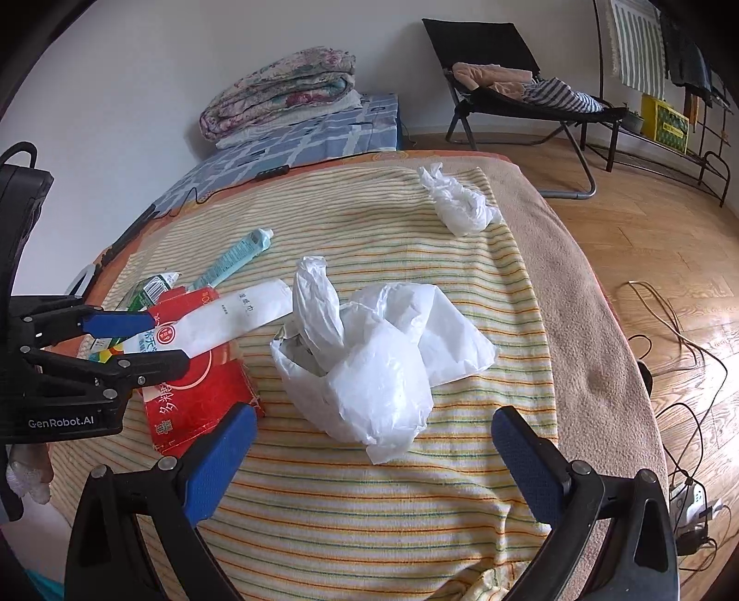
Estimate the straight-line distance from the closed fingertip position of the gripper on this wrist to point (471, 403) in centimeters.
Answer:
5.4

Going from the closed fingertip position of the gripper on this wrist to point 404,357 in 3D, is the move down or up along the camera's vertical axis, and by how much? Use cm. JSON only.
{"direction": "up", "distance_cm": 2.1}

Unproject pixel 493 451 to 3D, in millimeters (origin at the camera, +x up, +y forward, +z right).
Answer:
(-65, 123, 61)

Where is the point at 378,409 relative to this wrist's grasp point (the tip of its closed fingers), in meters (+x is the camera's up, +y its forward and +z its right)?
(0.001, -0.020, 0.002)

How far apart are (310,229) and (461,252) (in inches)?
5.73

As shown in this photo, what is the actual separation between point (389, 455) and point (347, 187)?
29.1 cm

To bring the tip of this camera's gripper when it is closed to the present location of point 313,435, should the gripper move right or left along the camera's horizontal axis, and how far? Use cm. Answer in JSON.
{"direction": "left", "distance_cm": 3.3}

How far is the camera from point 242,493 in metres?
0.129

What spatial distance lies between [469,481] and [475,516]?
0.061ft

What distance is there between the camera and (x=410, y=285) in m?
0.163

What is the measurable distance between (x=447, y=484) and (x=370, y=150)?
21.64 inches

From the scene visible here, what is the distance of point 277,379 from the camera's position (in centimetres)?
17.2

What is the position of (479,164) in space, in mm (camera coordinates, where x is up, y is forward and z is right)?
(205, 312, 140)

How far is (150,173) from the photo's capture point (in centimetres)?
77.3

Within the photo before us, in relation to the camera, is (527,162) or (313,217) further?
(527,162)

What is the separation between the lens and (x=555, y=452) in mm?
68

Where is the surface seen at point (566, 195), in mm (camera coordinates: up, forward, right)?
(450, 772, 696)

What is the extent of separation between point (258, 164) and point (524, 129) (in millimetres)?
1474

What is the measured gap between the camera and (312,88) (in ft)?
2.779

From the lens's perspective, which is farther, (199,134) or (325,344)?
(199,134)

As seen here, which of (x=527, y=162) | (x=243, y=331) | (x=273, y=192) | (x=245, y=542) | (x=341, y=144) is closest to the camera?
(x=245, y=542)

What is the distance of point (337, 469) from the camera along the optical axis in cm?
13.2

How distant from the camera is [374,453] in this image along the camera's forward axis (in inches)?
4.63

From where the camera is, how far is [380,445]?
4.41 inches

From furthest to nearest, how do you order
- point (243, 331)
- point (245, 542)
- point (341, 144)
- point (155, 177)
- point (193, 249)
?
point (155, 177) > point (341, 144) > point (193, 249) > point (243, 331) > point (245, 542)

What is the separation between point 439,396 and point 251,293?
0.143m
